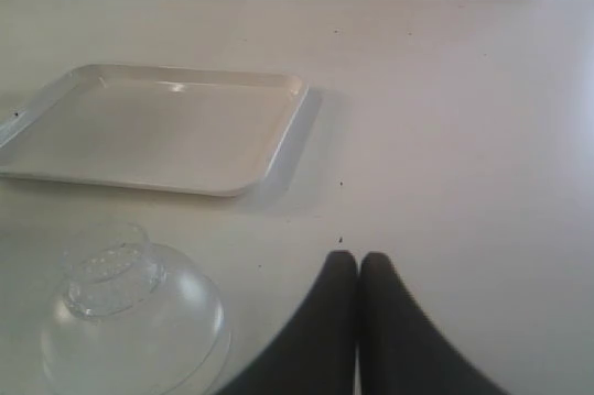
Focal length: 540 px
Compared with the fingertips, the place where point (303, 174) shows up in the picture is higher.
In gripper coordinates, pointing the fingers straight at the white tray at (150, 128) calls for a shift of 17 centimetres left and 6 centimetres down.
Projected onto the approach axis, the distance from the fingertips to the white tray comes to 34 centimetres.
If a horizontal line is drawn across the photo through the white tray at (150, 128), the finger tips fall below it.
